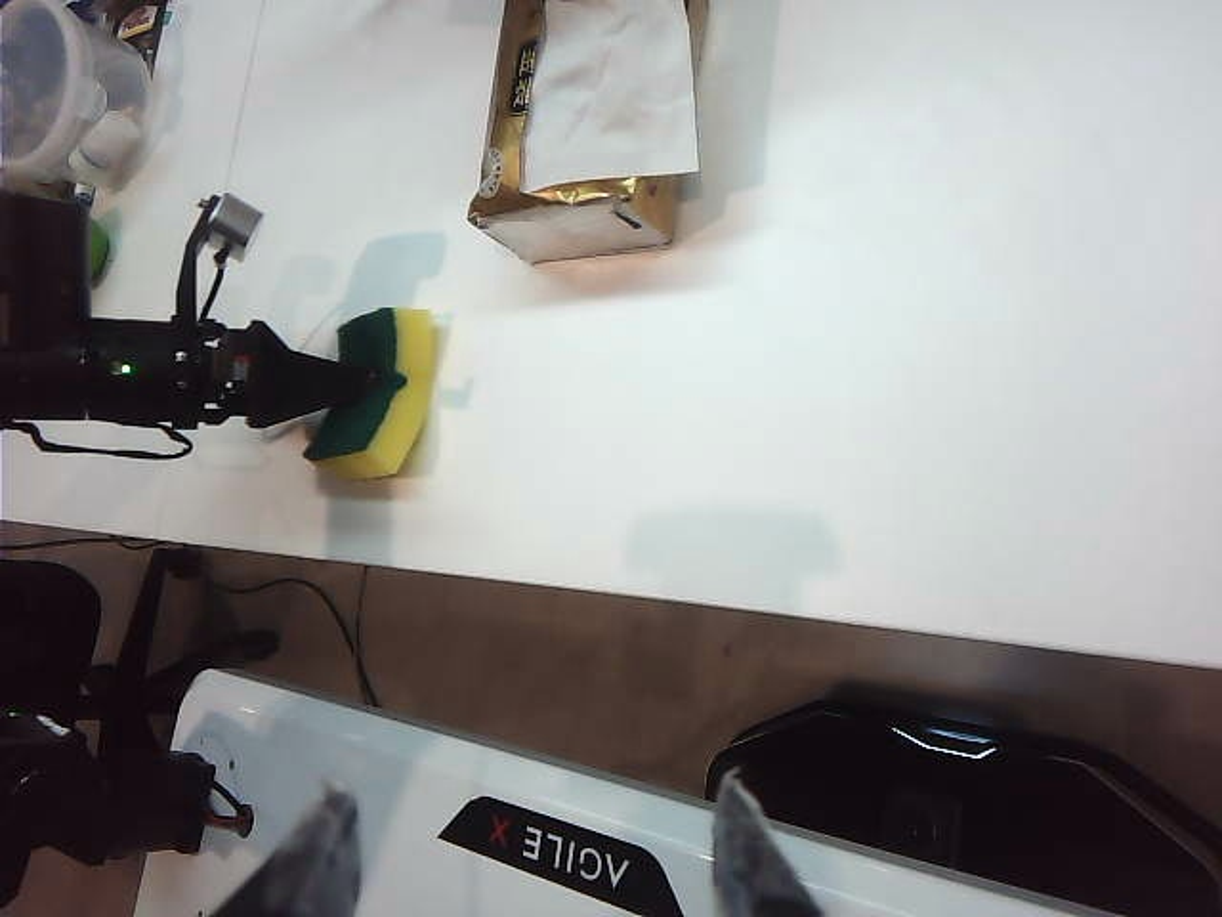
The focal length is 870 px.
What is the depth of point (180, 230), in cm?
75.6
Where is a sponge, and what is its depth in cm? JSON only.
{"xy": [384, 392], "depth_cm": 51.9}
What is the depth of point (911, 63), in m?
0.381
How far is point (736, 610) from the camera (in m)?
0.383
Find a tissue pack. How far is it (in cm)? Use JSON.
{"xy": [583, 134], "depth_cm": 41.0}
